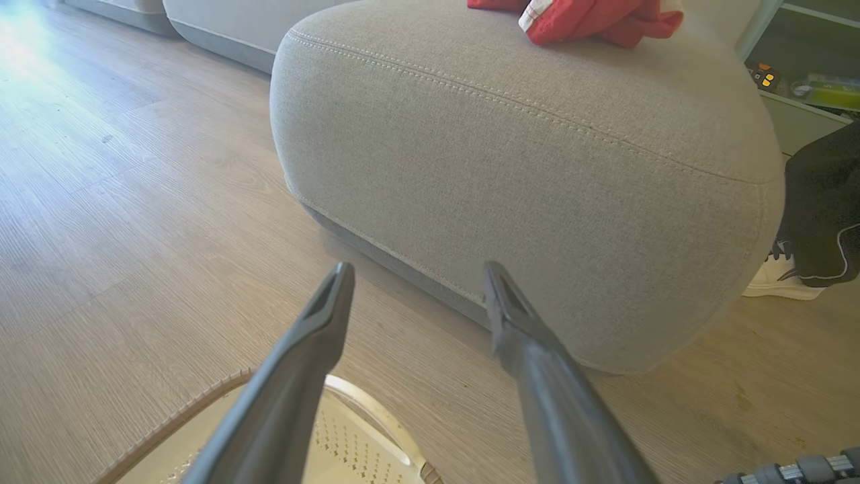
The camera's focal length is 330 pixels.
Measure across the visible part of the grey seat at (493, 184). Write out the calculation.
True size ~ 54.5 cm
Opposite edges: (284, 175), (783, 198)
Apparent size = sqrt((783 - 284)**2 + (198 - 175)**2) = 500 px
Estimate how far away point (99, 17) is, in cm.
145.6
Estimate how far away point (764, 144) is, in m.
0.249
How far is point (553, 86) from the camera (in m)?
0.271
